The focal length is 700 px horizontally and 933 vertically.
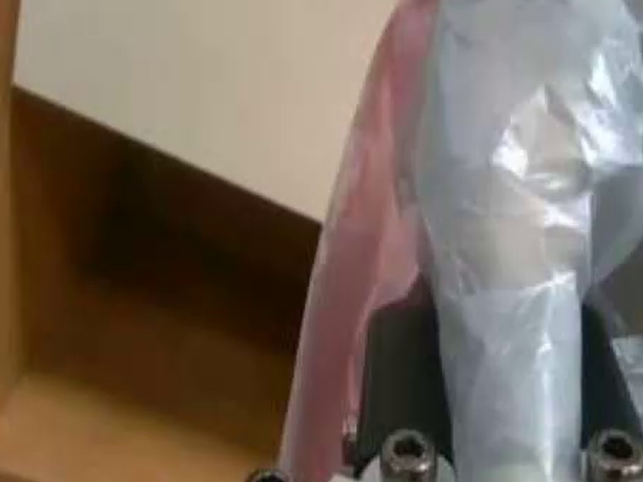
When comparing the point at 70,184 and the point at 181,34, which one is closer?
the point at 181,34

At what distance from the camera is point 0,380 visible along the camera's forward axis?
0.482 m

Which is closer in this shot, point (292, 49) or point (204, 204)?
point (292, 49)

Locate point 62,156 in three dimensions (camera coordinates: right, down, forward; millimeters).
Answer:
(-168, -41, 482)

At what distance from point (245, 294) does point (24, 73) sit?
347 mm

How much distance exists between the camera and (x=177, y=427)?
1.791ft

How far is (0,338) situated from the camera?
459 millimetres

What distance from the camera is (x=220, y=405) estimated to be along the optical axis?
575 mm

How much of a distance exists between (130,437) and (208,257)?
208mm

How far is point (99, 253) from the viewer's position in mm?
651

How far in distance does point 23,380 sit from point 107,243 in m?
0.161

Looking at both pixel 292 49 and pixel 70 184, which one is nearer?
pixel 292 49

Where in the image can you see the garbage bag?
(509, 231)

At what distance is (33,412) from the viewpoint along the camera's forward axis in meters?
0.508

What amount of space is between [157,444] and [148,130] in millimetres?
223

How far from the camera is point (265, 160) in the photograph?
373mm

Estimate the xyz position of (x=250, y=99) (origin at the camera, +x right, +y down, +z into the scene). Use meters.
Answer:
(-0.035, -0.053, 0.361)

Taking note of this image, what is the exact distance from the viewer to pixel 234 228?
2.385ft
